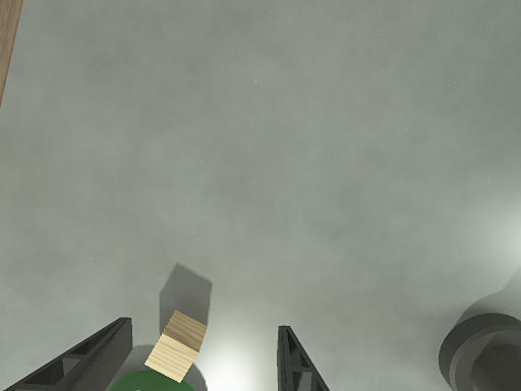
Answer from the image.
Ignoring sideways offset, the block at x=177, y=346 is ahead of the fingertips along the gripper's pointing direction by 99mm.
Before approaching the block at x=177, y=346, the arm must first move 48mm to the left and 82mm down.
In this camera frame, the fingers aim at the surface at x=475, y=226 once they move up.
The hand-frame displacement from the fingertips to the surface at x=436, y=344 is 186mm to the right, 100mm down and 133mm forward.
